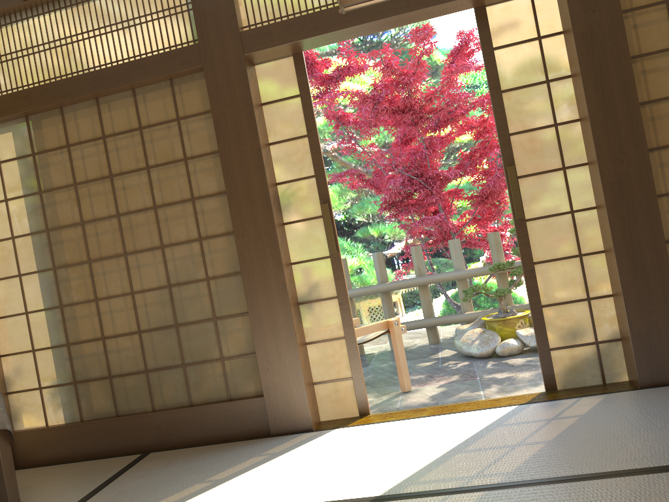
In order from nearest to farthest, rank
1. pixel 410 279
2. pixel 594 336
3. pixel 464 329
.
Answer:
pixel 594 336, pixel 464 329, pixel 410 279

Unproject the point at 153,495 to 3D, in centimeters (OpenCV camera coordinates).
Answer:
(-87, 117, 279)

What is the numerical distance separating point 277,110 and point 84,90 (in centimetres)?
120

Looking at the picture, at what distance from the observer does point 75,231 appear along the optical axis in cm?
371

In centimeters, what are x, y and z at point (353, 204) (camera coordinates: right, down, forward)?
(32, -77, 956)

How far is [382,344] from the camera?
7123mm

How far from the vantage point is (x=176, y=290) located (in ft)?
11.8

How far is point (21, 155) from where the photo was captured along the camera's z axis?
12.3 feet

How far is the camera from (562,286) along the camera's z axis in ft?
10.8

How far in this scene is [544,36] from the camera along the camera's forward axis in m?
3.27

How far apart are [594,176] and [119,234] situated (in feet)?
9.28

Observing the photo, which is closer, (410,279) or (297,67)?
(297,67)

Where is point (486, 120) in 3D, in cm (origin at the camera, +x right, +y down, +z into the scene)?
(172, -147, 655)

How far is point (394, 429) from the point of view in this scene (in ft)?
10.2

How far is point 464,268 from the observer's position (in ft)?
19.5

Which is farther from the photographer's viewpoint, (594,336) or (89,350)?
(89,350)

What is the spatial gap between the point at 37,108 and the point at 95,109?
35 cm

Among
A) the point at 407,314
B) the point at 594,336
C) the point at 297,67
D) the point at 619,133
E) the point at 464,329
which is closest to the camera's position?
the point at 619,133

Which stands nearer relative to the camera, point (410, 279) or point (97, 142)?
point (97, 142)

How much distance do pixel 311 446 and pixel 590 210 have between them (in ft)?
6.62

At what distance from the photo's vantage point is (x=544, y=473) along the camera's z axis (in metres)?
2.24

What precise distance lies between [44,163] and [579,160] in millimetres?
3288

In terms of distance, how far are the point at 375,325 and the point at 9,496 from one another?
2.44 metres
